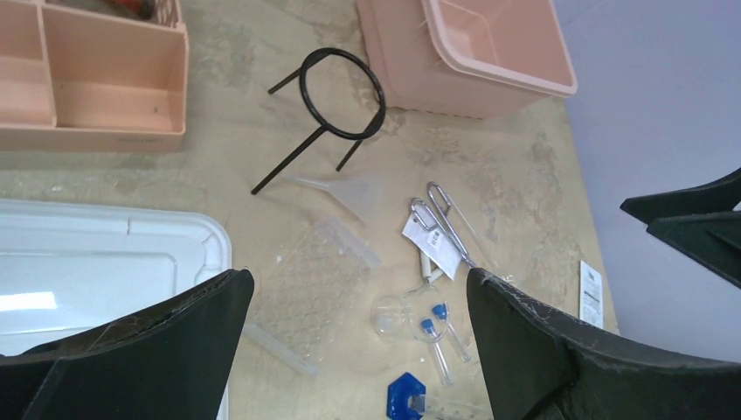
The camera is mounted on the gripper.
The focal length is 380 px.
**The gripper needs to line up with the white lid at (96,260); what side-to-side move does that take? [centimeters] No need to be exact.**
For the white lid at (96,260): 21 centimeters to the left.

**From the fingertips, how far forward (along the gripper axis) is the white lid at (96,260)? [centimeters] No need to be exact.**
It's 8 centimeters.

